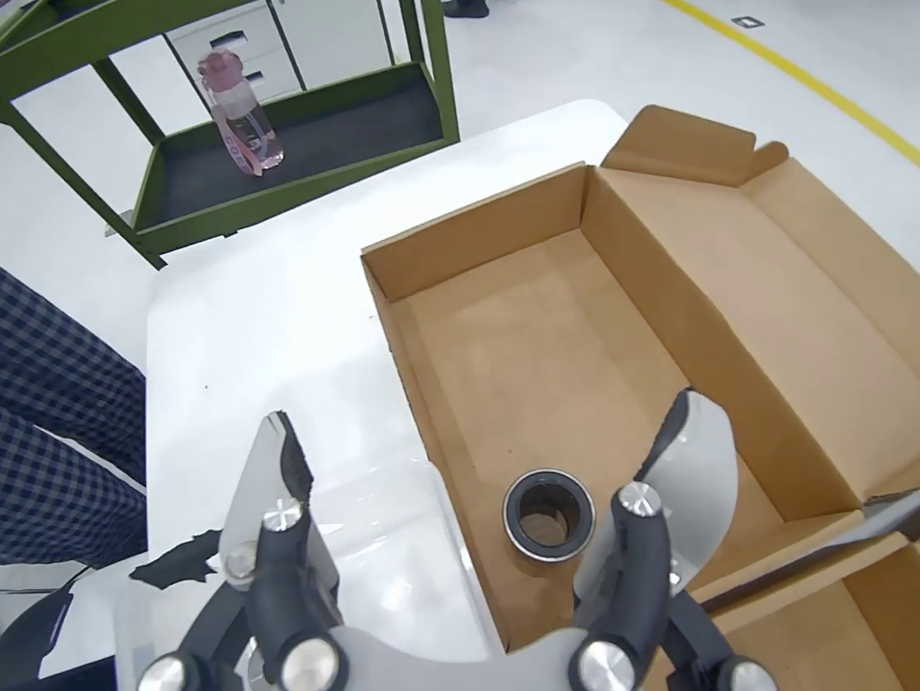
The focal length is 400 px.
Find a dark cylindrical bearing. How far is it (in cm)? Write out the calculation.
Pixel: (553, 495)
Edges: (549, 469), (549, 563)
Apparent size = 563 - 469 = 94 px
Real size ≈ 5.0 cm
Depth = focal length · real size / apparent size = 400 · 5.0 / 94 = 21.3 cm
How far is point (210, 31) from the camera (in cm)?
120.7
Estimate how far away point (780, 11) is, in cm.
158.3
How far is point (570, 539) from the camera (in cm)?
20.9
